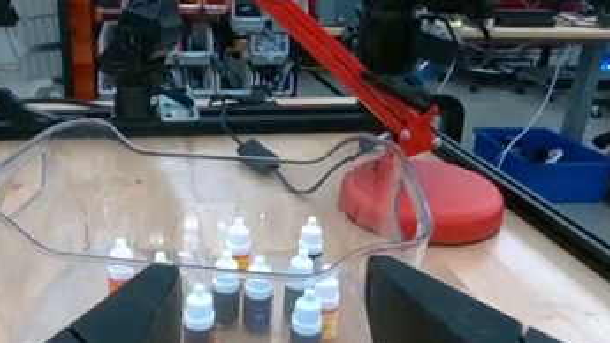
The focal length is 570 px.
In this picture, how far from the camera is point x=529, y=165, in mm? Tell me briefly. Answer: 2882 millimeters from the camera.
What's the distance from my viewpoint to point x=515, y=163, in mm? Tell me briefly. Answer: Approximately 2955 millimeters.
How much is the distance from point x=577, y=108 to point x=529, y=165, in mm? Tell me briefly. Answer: Just about 689 millimeters.
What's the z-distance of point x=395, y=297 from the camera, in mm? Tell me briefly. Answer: It's roughly 93 millimeters from the lens.
